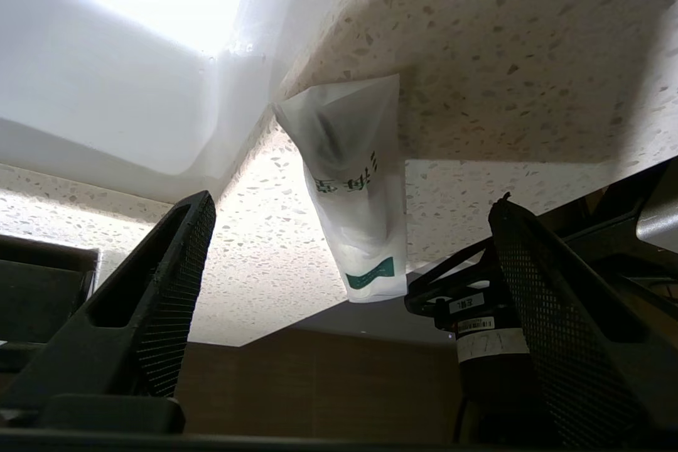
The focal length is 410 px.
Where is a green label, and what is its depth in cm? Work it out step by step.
Position in the image: (385, 269)
Opposite edges: (348, 283), (393, 266)
Span in pixels = √((393 − 348)² + (283 − 266)²) = 48 px
Real span ≈ 2.7 cm
Distance = focal length × real span / span in pixels = 410 × 2.7 / 48 = 23.1 cm
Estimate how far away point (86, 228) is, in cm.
21.0
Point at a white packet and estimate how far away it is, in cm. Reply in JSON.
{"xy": [337, 120], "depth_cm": 11.1}
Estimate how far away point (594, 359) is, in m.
0.07
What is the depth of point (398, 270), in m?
0.23
